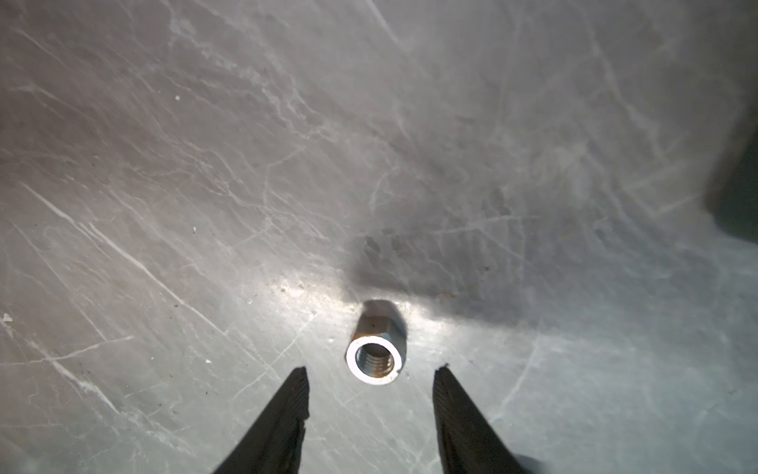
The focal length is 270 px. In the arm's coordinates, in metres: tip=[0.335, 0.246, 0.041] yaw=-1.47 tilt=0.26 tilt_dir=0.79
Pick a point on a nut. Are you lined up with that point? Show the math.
Nut: at (375, 356)
Spot straight below the gripper: (382, 341)
Error right in the picture ≈ -0.003 m
Error up in the picture ≈ -0.008 m
Picture right, in the arm's axes = (cos(yaw), sin(yaw)) = (cos(-1.47), sin(-1.47)) = (0.101, -0.995)
Picture up, in the arm's axes = (-sin(yaw), cos(yaw)) = (0.995, 0.101)
Move = error right · picture right + error up · picture up = -0.003 · (0.101, -0.995) + (-0.008) · (0.995, 0.101) = (-0.008, 0.002) m
New position = tip + move = (0.335, 0.246) + (-0.008, 0.002) = (0.327, 0.248) m
Length of the move = √((-0.008)² + 0.002²) = 0.008 m
Lined up (within 0.02 m)? 0.008 < 0.02, so yes
